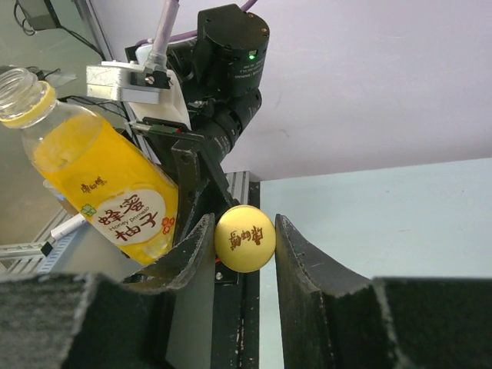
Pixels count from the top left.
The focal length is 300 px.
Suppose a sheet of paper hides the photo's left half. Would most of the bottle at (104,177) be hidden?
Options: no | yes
yes
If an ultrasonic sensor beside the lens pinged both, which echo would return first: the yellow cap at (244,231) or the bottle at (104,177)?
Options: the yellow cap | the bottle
the yellow cap
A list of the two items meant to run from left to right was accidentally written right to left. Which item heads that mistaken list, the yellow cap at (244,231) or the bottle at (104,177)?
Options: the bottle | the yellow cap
the yellow cap
